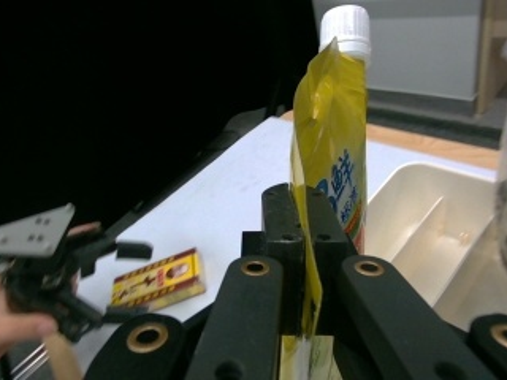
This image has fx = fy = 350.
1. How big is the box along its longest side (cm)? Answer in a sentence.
Along its longest axis, the box measures 12.4 cm.
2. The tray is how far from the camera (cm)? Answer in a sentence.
The range from the camera to the tray is 35.3 cm.
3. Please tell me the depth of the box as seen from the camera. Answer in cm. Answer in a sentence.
The camera sees the box at a depth of 43.1 cm.
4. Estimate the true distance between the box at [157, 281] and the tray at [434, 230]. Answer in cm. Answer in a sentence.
The real-world distance between the box and the tray is approximately 32.6 cm.
